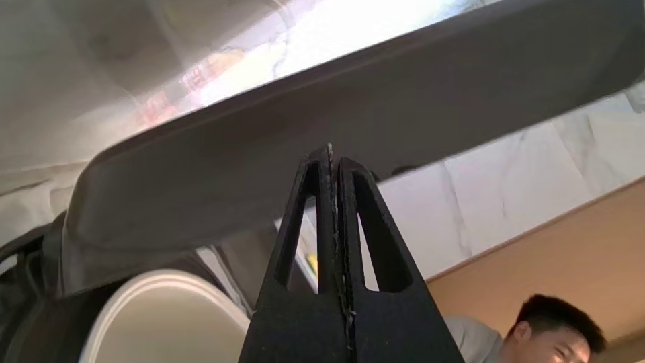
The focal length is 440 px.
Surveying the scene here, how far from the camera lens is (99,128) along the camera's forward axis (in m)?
0.435

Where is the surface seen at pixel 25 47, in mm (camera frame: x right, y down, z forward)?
(-177, -80, 247)

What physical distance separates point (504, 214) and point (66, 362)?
1.203m

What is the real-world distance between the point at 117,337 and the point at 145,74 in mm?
251

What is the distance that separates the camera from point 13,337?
8.77 inches

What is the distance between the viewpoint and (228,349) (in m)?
0.434

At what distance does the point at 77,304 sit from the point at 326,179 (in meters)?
0.226

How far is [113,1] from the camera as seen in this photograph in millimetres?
259

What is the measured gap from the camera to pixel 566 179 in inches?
47.58

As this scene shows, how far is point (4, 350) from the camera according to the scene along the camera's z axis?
216 millimetres

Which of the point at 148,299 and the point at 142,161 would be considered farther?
the point at 148,299

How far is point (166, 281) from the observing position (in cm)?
37.3

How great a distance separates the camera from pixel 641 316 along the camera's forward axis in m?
1.256

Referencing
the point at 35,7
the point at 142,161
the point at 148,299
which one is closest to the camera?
the point at 142,161

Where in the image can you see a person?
(549, 354)

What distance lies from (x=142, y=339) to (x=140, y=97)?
240mm

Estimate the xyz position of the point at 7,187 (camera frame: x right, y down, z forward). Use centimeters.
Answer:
(-30.1, 0.6, 39.3)

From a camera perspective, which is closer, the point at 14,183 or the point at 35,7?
the point at 35,7
